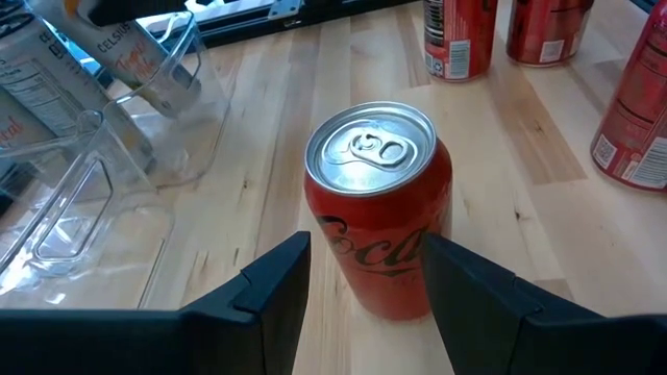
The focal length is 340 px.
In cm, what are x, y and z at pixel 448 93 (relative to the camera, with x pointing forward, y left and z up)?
(33.9, -11.3, 9.8)

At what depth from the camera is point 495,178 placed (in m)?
0.260

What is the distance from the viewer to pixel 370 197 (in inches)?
4.86

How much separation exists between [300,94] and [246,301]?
366 millimetres

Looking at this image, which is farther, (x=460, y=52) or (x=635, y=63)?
(x=460, y=52)

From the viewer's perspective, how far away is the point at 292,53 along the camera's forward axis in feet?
1.554

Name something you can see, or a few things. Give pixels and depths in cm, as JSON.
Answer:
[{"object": "smooth red can", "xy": [379, 203], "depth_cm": 12.4}]

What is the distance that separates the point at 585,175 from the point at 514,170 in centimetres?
4.7

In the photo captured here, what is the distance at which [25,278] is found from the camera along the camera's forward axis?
0.306 meters

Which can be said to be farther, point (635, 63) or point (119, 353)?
point (635, 63)

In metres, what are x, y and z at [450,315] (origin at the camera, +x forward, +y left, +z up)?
(0.085, -0.029, -0.032)

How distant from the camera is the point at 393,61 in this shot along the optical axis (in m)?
0.401

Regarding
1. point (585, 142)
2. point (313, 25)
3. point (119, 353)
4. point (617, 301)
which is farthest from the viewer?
point (313, 25)

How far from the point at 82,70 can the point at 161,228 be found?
0.515 ft

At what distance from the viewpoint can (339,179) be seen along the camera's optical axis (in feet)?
0.429

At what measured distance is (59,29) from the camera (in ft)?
0.935

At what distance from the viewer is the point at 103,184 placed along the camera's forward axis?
231mm

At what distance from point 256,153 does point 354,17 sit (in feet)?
0.959
